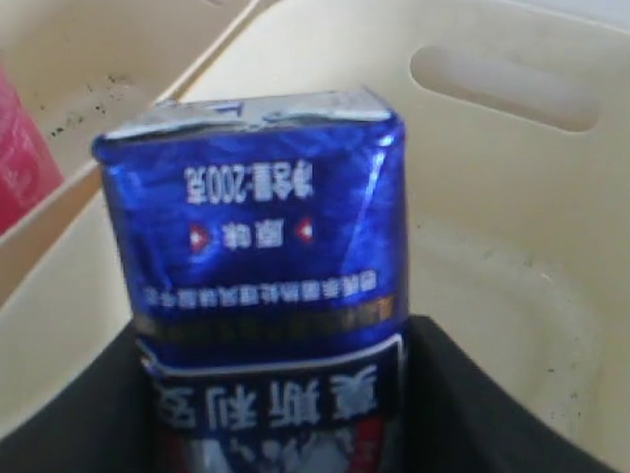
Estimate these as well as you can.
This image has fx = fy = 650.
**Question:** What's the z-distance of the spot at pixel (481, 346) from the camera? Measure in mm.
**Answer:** approx. 304 mm

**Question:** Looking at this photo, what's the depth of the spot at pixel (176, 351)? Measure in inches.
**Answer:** approx. 3.5 in

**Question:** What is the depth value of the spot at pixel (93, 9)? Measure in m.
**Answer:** approx. 0.359 m

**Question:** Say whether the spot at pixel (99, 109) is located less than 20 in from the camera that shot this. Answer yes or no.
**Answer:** yes

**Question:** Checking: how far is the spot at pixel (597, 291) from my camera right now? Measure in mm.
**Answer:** approx. 289 mm

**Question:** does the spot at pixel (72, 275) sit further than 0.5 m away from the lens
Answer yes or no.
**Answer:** no

